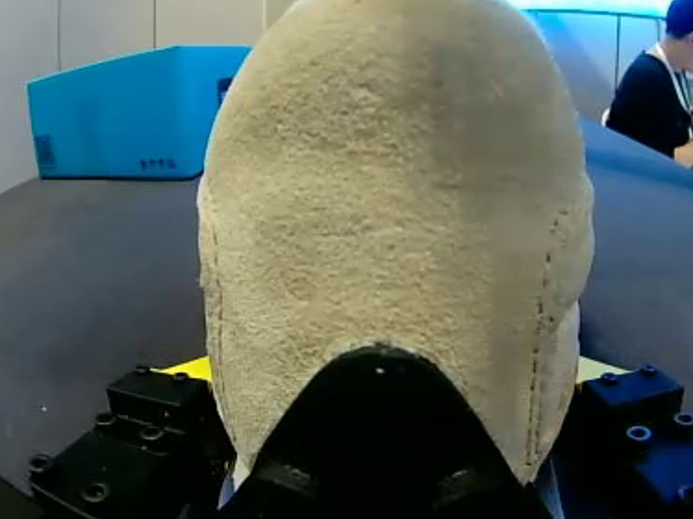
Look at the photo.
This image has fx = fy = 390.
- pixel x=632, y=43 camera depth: 144.9 cm
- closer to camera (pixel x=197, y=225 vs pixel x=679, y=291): Pixel x=679, y=291
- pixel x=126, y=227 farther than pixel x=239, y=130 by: 22.3 cm
